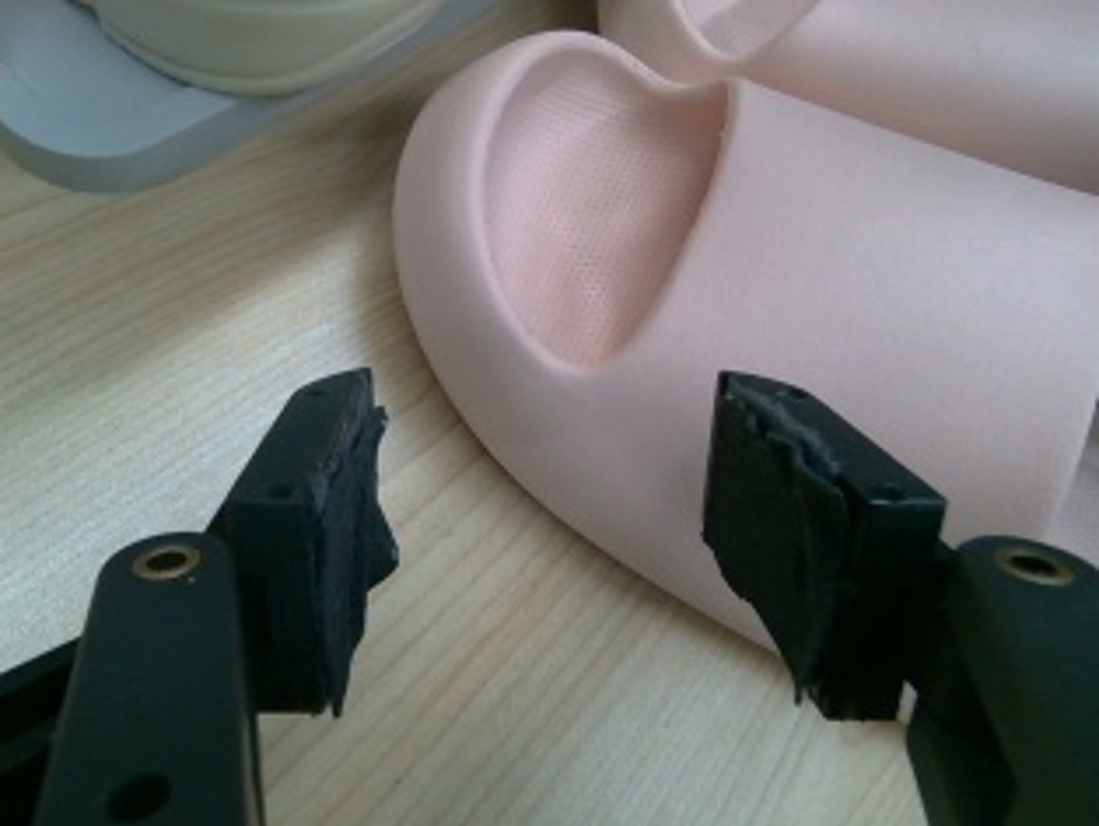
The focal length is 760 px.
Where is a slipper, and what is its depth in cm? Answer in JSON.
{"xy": [663, 232], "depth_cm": 17.1}
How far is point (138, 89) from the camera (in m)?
0.167
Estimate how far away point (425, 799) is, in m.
0.146
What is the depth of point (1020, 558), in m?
0.070
